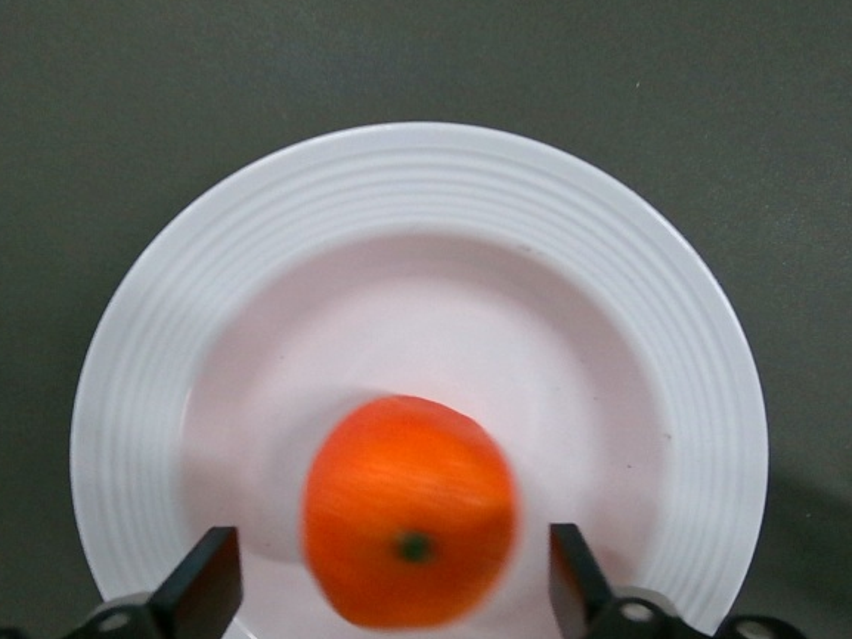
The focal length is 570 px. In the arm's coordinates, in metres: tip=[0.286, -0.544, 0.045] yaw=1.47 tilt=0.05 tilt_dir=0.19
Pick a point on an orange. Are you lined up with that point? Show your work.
Orange: at (409, 511)
Spot straight below the gripper: (396, 566)
Error right in the image ≈ 0.005 m
Error up in the image ≈ 0.023 m
Image right, in the arm's axes = (cos(yaw), sin(yaw)) = (cos(1.47), sin(1.47)) = (0.101, 0.995)
Image up, in the arm's axes = (-sin(yaw), cos(yaw)) = (-0.995, 0.101)
Move = error right * image right + error up * image up = 0.005 * (0.101, 0.995) + 0.023 * (-0.995, 0.101) = (-0.022, 0.007) m
Target = tip + move = (0.286, -0.544) + (-0.022, 0.007) = (0.264, -0.537) m
Distance to move = sqrt((-0.022)^2 + 0.007^2) = 0.023 m
Lined up (within 0.02 m)? 0.023 >= 0.02, so no
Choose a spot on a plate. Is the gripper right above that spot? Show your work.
Plate: at (192, 329)
Spot straight below the gripper: (396, 566)
Error right in the image ≈ -0.066 m
Error up in the image ≈ 0.067 m
Image right, in the arm's axes = (cos(yaw), sin(yaw)) = (cos(1.47), sin(1.47)) = (0.101, 0.995)
Image up, in the arm's axes = (-sin(yaw), cos(yaw)) = (-0.995, 0.101)
Move = error right * image right + error up * image up = -0.066 * (0.101, 0.995) + 0.067 * (-0.995, 0.101) = (-0.073, -0.059) m
Target = tip + move = (0.286, -0.544) + (-0.073, -0.059) = (0.213, -0.603) m
Distance to move = sqrt((-0.073)^2 + (-0.059)^2) = 0.094 m
Lined up (within 0.02 m)? 0.094 >= 0.02, so no
